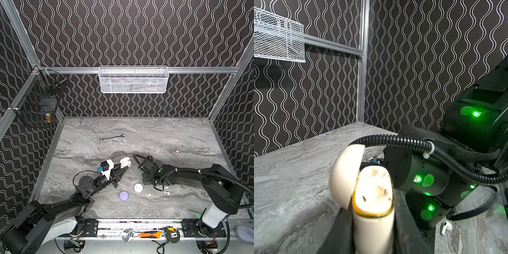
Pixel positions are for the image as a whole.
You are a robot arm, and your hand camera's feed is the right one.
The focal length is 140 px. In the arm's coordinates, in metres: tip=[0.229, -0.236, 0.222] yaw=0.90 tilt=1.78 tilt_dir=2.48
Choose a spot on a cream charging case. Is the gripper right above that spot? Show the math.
Cream charging case: at (373, 211)
Where the gripper would land: (374, 200)
Error right in the picture ~ -0.003 m
Error up in the picture ~ -0.024 m
Picture right, in the arm's axes = (cos(yaw), sin(yaw)) = (cos(0.90), sin(0.90)) = (0.622, 0.783)
Picture up, in the arm's axes = (-sin(yaw), cos(yaw)) = (-0.783, 0.622)
Move = error right * picture right + error up * picture up = -0.003 * (0.622, 0.783) + (-0.024) * (-0.783, 0.622) = (0.017, -0.017) m
New position = tip + move = (0.229, -0.236) + (0.017, -0.017) = (0.246, -0.253) m
Distance to move = sqrt(0.017**2 + (-0.017)**2) = 0.024 m
Lined up (within 0.02 m)? 0.024 >= 0.02, so no
